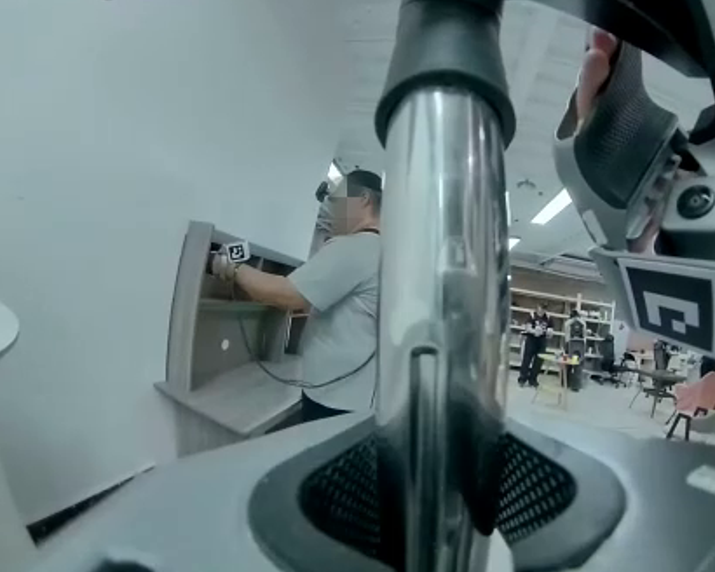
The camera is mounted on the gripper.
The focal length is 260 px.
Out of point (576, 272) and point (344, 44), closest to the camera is point (344, 44).
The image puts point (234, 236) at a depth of 3.7 feet.
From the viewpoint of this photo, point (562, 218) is 9.7 feet away.
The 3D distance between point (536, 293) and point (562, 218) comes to 5.5 feet.
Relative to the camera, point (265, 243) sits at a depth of 4.9 feet.
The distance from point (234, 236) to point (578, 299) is 17.5 feet.
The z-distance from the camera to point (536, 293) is 13.5 feet.
